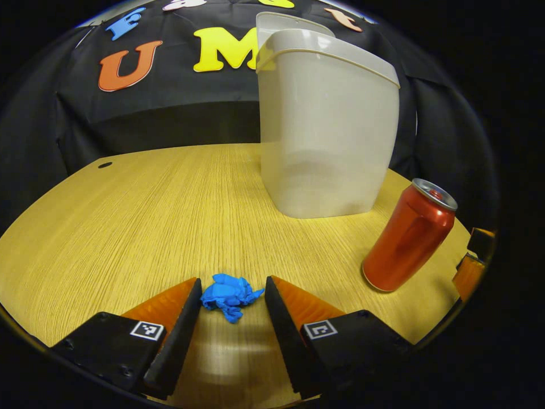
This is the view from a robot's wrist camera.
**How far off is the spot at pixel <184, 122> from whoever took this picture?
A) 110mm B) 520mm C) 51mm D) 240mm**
B) 520mm

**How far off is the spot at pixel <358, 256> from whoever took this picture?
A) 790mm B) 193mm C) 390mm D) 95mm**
B) 193mm

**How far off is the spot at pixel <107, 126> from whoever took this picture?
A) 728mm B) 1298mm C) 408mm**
C) 408mm

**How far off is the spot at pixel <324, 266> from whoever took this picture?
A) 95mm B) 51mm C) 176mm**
C) 176mm

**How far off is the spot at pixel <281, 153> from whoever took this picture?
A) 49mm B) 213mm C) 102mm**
B) 213mm

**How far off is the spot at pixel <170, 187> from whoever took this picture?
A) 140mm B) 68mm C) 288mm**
C) 288mm

